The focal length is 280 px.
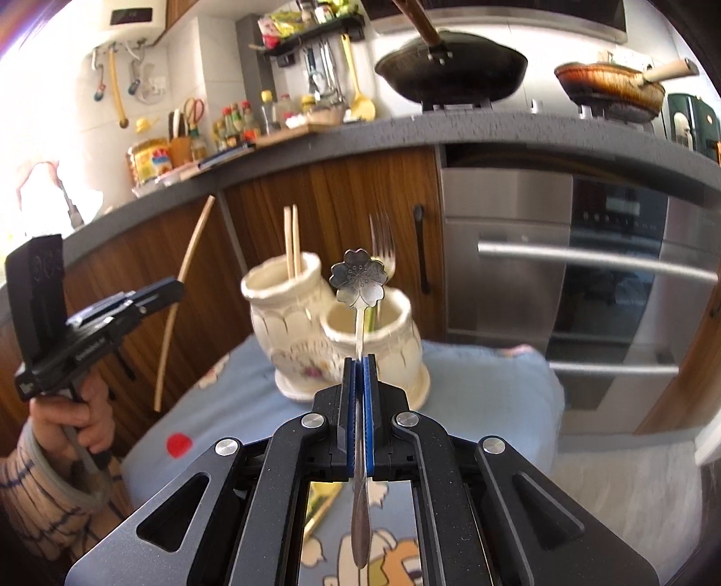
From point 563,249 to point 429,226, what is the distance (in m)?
0.210

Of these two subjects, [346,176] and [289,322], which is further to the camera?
[346,176]

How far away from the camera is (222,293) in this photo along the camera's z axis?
1.938 ft

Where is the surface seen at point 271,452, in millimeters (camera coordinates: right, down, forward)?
(-24, 41, 63)

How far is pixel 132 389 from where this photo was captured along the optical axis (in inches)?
14.96

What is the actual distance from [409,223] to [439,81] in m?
0.317

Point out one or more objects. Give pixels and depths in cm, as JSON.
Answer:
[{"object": "steel oven", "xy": [586, 280], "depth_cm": 33.6}, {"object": "blue cartoon-print cloth", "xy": [473, 374], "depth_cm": 29.3}]

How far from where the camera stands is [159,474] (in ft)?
0.706

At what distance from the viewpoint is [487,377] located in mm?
285

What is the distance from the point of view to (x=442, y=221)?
40.2cm

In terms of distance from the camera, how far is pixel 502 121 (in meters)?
0.263

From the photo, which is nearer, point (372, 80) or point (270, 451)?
point (270, 451)

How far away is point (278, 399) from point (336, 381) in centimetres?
11.1

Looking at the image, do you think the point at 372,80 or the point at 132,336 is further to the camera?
the point at 372,80

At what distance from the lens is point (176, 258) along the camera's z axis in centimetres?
47.1

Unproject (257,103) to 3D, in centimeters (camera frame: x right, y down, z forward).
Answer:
(-35.8, -67.5, 73.9)

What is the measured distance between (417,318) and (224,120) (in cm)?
90.7

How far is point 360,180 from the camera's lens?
418 millimetres
